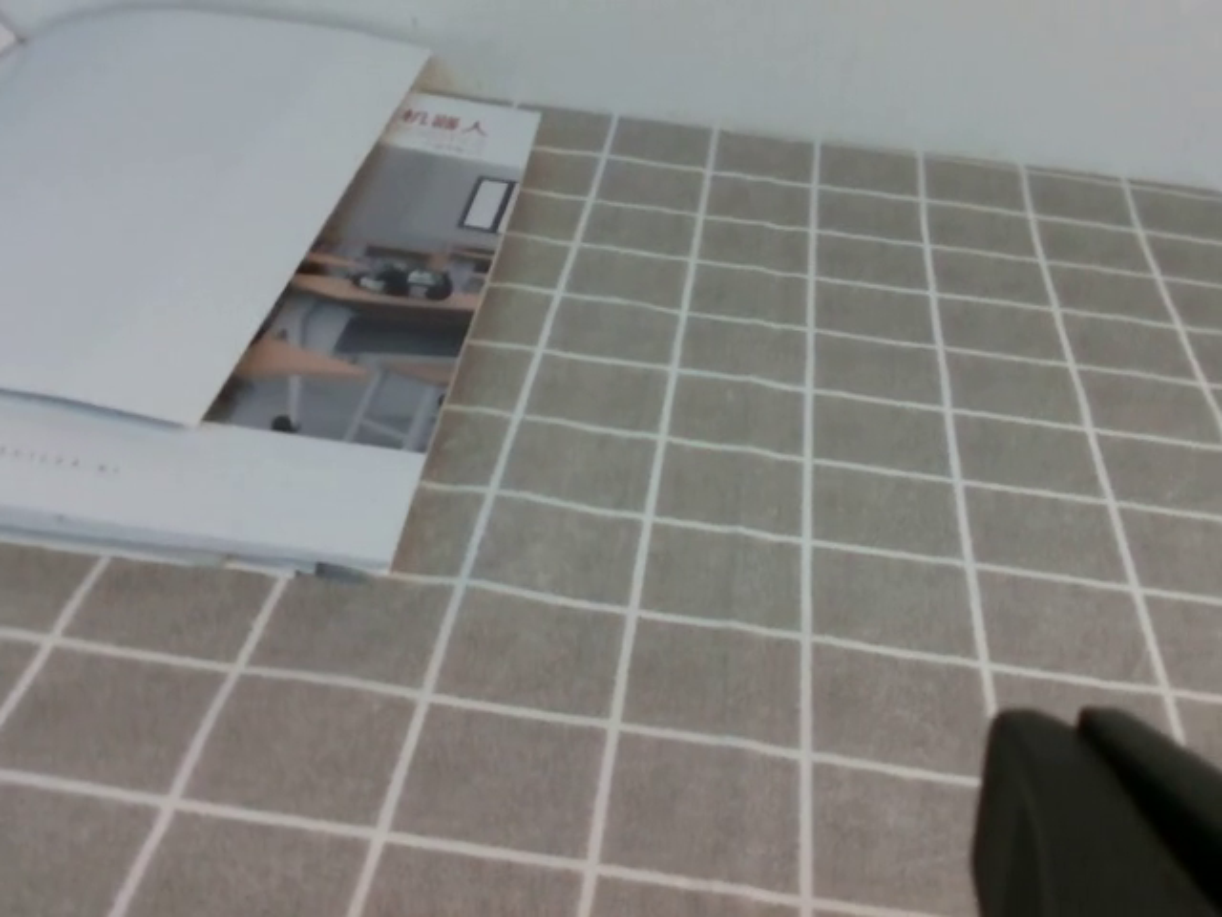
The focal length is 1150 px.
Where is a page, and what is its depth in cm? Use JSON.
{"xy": [354, 354], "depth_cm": 37.7}
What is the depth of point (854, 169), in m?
0.534
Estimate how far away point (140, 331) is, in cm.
36.2
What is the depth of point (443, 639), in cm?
30.3
